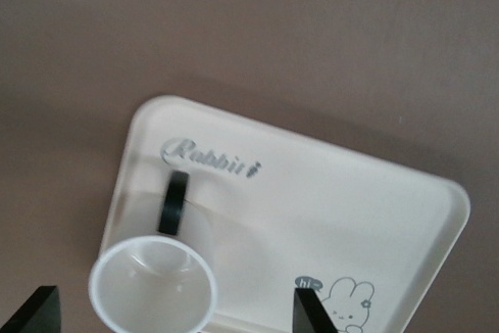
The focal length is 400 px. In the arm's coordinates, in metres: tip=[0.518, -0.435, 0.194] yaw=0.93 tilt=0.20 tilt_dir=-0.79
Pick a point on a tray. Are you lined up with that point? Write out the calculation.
Tray: at (346, 224)
Spot straight below the gripper: (195, 167)
Gap right in the image ≈ 0.137 m
Gap up in the image ≈ -0.056 m
Image right, in the arm's axes = (cos(yaw), sin(yaw)) = (cos(0.93), sin(0.93)) = (0.598, 0.802)
Image up, in the arm's axes = (-sin(yaw), cos(yaw)) = (-0.802, 0.598)
Move = gap right × image right + gap up × image up = 0.137 × (0.598, 0.802) + (-0.056) × (-0.802, 0.598) = (0.127, 0.076) m
Target = tip + move = (0.518, -0.435) + (0.127, 0.076) = (0.645, -0.359) m
Distance to move = √(0.127² + 0.076²) = 0.148 m
Lined up (within 0.02 m)? 0.148 ≥ 0.02, so no
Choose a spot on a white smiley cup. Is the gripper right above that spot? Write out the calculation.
White smiley cup: at (153, 292)
Spot straight below the gripper: (195, 167)
Gap right in the image ≈ -0.039 m
Gap up in the image ≈ -0.104 m
Image right, in the arm's axes = (cos(yaw), sin(yaw)) = (cos(0.93), sin(0.93)) = (0.598, 0.802)
Image up, in the arm's axes = (-sin(yaw), cos(yaw)) = (-0.802, 0.598)
Move = gap right × image right + gap up × image up = -0.039 × (0.598, 0.802) + (-0.104) × (-0.802, 0.598) = (0.060, -0.093) m
Target = tip + move = (0.518, -0.435) + (0.060, -0.093) = (0.578, -0.528) m
Distance to move = √(0.060² + (-0.093)²) = 0.111 m
Lined up (within 0.02 m)? 0.111 ≥ 0.02, so no
